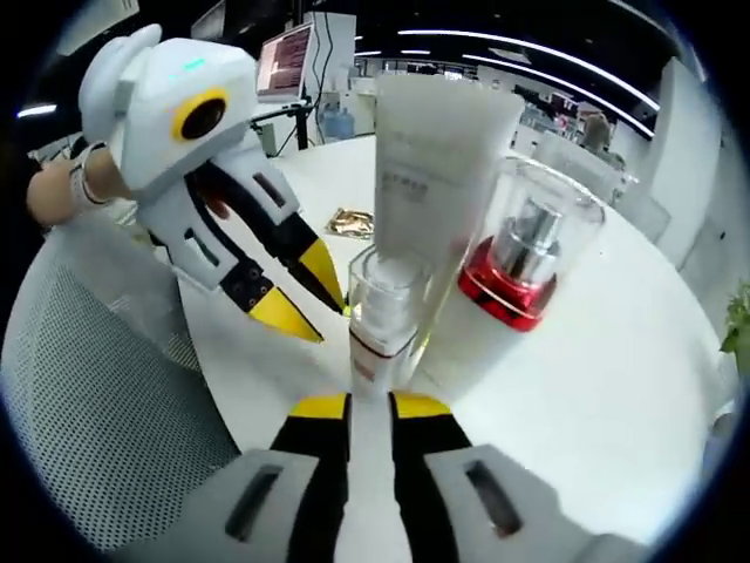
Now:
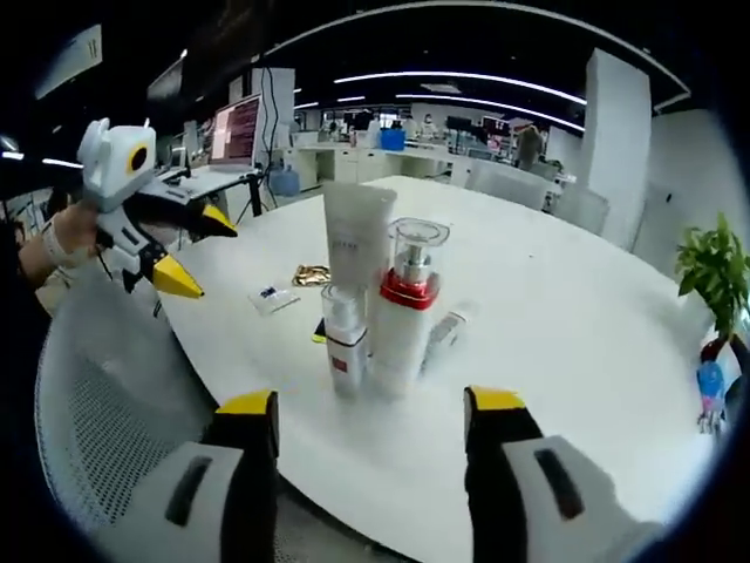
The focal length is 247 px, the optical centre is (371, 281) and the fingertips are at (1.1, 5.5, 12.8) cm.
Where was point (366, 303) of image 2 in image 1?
[427, 290]
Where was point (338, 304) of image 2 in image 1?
[379, 291]
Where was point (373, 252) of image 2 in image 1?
[457, 203]
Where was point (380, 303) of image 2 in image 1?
[451, 293]
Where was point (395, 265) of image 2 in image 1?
[496, 235]
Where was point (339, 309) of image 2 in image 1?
[380, 297]
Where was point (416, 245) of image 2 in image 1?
[549, 212]
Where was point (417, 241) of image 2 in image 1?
[554, 203]
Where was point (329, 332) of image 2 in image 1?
[358, 331]
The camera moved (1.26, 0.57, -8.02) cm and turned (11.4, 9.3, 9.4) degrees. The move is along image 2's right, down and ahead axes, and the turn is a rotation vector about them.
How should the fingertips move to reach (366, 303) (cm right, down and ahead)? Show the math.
In image 1: (427, 290)
Lens distortion: small
With the camera's turn undone = (427, 290) rotated by (-11.4, -9.3, -9.4) degrees = (392, 333)
Disparity in y = 333 − 303 = 30 px
Pixels from centre = 333 − 281 = 52 px
Depth = (focal length × move down − pixels from centre × move ahead) / disparity = (247 × 0.57 − 52 × (-8.02)) / 30 = (140.79 − (-417.04)) / 30 = 557.83 / 30 = 18.6 cm
Right of the camera = (x − centre x) × depth / focal length = (366 − 371) × 18.6 / 247 = -0.4 cm
Down from the camera = (y − centre y) × depth / focal length = (303 − 281) × 18.6 / 247 = 1.7 cm
Offset = (right, down, depth) − fingertips = (-0.4, 1.7, 18.6) − (1.1, 5.5, 12.8) = (-1.5, -3.8, 5.8) cm
Between the fingers? no
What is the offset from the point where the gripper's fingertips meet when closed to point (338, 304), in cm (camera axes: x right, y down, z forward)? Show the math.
In image 1: (379, 291)
Lens distortion: small
With the camera's turn undone = (379, 291) rotated by (-11.4, -9.3, -9.4) degrees = (344, 343)
Disparity in y = 343 − 304 = 39 px
Pixels from centre = 343 − 281 = 62 px
Depth = (focal length × move down − pixels from centre × move ahead) / disparity = (247 × 0.57 − 62 × (-8.02)) / 39 = (140.79 − (-497.24)) / 39 = 638.03 / 39 = 16.4 cm
Right of the camera = (x − centre x) × depth / focal length = (338 − 371) × 16.4 / 247 = -2.2 cm
Down from the camera = (y − centre y) × depth / focal length = (304 − 281) × 16.4 / 247 = 1.5 cm
Offset = (right, down, depth) − fingertips = (-2.2, 1.5, 16.4) − (1.1, 5.5, 12.8) = (-3.3, -4.0, 3.6) cm
Between the fingers? no
